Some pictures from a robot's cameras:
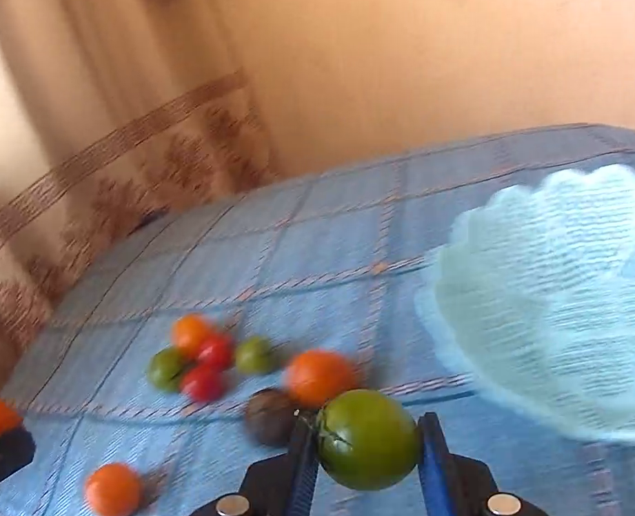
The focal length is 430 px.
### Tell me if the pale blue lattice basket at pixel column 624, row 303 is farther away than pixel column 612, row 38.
Nope

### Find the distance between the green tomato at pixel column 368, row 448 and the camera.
Approximately 99mm

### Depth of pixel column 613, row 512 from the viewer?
Approximately 120mm

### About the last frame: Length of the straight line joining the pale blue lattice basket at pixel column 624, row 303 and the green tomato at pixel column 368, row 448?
Approximately 204mm

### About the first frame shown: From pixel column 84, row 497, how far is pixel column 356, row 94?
Approximately 1095mm

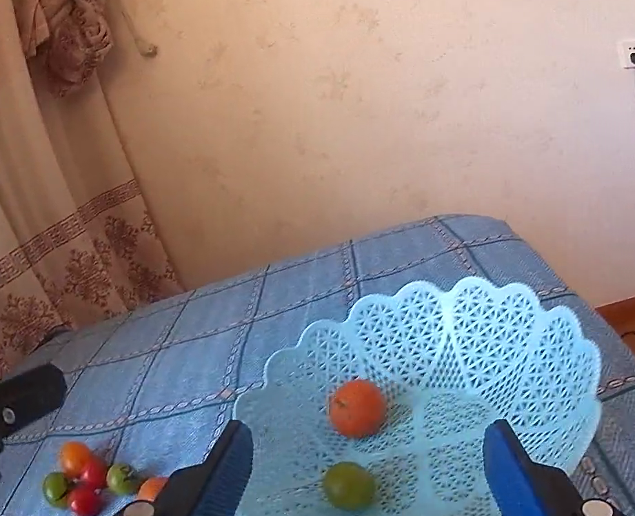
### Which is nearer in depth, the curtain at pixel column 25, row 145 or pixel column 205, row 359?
Pixel column 205, row 359

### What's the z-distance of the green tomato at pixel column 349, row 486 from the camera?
Approximately 203mm

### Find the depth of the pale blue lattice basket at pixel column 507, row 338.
Approximately 255mm

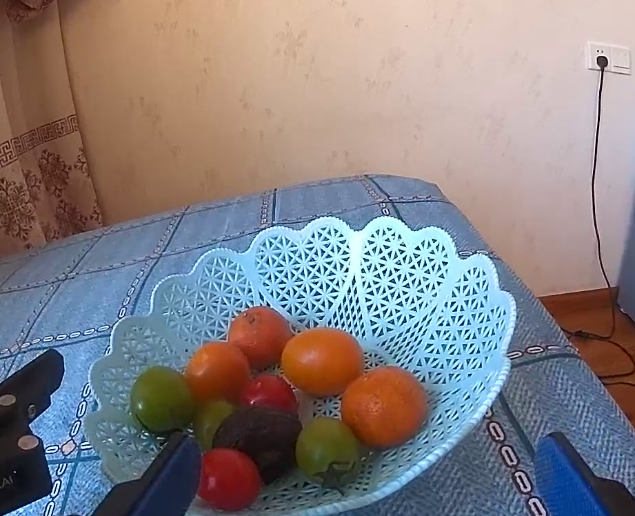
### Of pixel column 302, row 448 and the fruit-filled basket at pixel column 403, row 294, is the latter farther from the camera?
Yep

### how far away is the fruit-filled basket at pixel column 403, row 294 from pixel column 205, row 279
Approximately 132mm

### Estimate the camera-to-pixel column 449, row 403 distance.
Approximately 177mm

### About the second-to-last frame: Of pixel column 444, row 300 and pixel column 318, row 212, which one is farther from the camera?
Pixel column 318, row 212

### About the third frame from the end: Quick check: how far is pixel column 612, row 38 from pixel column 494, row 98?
Approximately 384mm

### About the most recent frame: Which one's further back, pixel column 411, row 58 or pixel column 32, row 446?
Pixel column 411, row 58

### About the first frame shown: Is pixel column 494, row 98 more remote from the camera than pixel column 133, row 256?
Yep

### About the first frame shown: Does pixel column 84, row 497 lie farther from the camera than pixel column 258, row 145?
Nope

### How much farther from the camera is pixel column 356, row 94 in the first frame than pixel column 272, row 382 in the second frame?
819mm

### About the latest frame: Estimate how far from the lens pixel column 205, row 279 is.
Approximately 283mm

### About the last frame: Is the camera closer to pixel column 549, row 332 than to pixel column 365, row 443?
Nope

